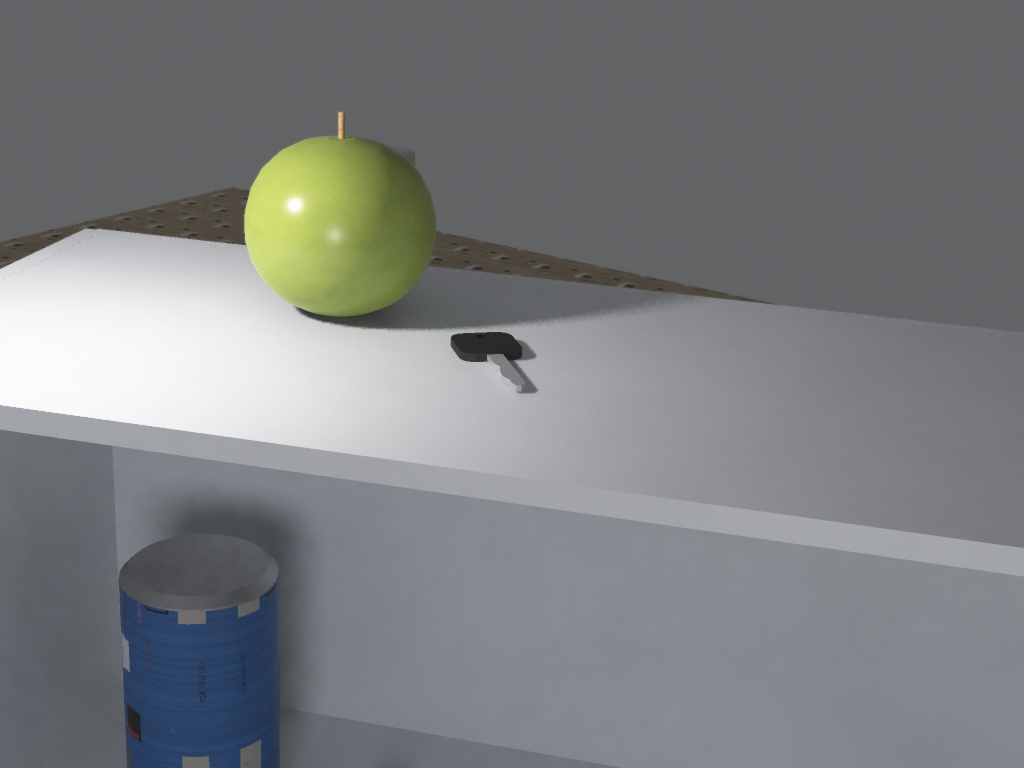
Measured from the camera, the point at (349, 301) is 594 millimetres away.
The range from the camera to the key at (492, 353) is 574 millimetres.
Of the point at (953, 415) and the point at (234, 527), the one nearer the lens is the point at (953, 415).
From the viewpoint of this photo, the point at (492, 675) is 747 millimetres away.
